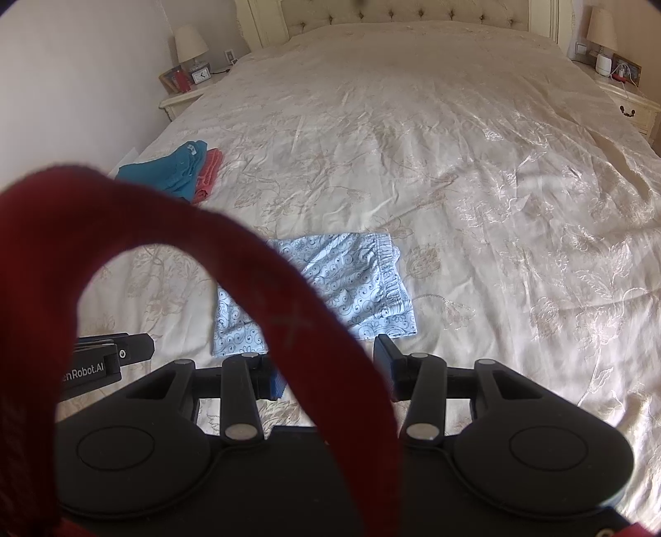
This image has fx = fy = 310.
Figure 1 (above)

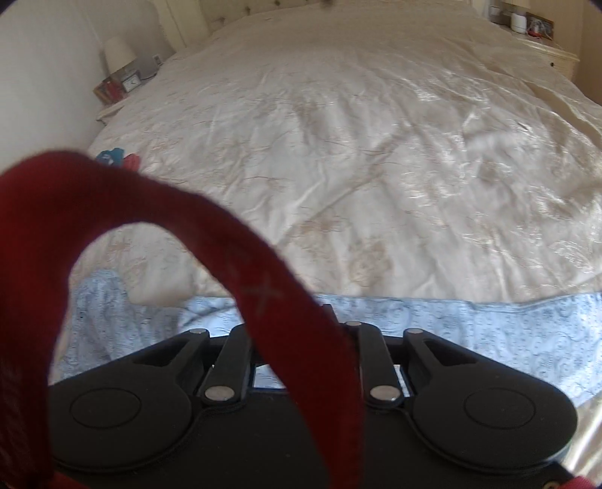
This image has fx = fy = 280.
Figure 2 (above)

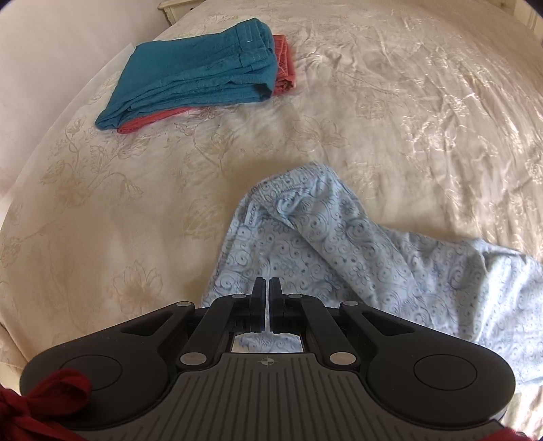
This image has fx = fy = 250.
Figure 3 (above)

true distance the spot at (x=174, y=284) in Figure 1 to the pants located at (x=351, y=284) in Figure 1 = 30.9 cm
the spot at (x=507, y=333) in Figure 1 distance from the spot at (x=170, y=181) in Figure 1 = 67.2 cm
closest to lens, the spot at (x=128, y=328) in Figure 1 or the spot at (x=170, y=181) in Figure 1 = the spot at (x=128, y=328) in Figure 1
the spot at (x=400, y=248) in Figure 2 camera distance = 29.7 cm
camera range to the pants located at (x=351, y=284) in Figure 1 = 39.3 cm
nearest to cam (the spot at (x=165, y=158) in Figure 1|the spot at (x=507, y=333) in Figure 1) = the spot at (x=507, y=333) in Figure 1
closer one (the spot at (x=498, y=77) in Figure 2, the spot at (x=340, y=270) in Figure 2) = the spot at (x=340, y=270) in Figure 2
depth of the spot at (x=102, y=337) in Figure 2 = 30.2 cm
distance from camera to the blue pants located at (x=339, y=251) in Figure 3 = 22.0 cm
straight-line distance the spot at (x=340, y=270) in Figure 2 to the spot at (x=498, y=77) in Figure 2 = 65.3 cm
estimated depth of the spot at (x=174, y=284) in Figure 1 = 48.1 cm
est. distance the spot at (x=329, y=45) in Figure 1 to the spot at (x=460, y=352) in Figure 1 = 138.1 cm
